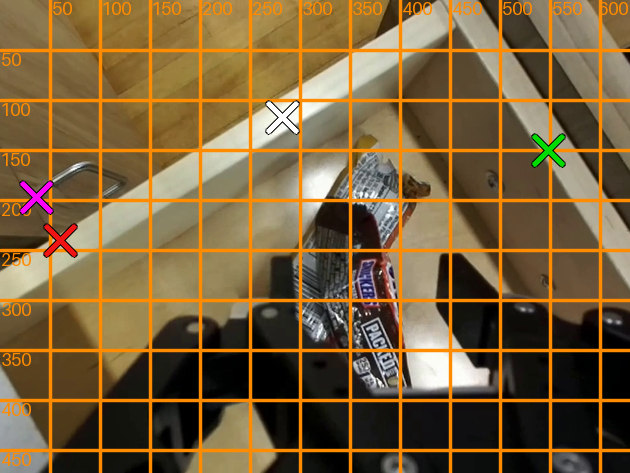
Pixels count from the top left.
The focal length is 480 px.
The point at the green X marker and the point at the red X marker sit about 189 mm from each other.
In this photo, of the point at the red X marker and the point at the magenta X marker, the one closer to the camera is the point at the red X marker.
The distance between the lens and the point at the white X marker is 183 mm.
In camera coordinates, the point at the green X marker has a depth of 187 mm.
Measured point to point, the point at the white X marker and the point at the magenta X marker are 226 mm apart.
